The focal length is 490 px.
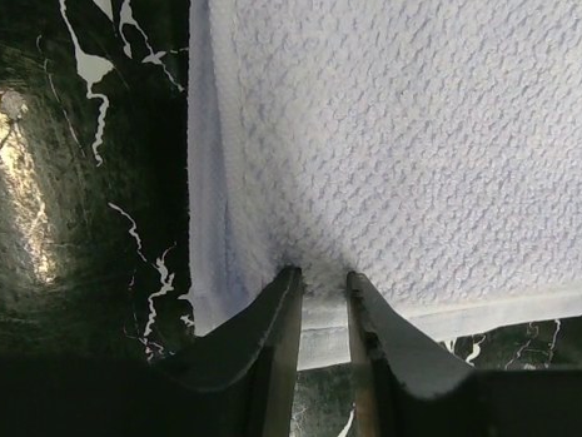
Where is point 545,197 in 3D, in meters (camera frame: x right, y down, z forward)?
(0.089, -0.007, 0.163)

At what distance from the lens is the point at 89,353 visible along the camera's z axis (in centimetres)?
14.8

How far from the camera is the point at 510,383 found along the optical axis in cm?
3.2

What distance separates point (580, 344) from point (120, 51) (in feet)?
0.712

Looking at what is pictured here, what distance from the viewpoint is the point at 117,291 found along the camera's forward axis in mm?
144

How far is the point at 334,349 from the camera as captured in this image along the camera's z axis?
16.6cm

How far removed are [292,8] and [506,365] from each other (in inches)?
6.53

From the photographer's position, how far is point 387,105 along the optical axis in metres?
0.140

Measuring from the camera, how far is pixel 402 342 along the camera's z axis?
0.295 feet

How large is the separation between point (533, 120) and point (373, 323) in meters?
0.098

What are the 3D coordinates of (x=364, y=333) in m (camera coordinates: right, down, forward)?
(0.016, 0.024, 0.102)

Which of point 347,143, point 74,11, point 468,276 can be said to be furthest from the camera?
point 468,276

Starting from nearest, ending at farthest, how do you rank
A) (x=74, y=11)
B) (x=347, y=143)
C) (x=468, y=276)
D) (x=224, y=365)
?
(x=224, y=365)
(x=74, y=11)
(x=347, y=143)
(x=468, y=276)

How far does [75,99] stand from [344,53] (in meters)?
0.070

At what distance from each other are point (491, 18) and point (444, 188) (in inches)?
2.05

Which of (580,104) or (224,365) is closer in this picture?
(224,365)

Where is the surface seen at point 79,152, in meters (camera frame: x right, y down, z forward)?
(-0.054, -0.017, 0.130)

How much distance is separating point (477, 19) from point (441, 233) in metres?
0.065

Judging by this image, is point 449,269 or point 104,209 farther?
point 449,269

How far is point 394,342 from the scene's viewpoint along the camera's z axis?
90 millimetres

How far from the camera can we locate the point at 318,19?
0.128 m

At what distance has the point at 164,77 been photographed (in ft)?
0.424
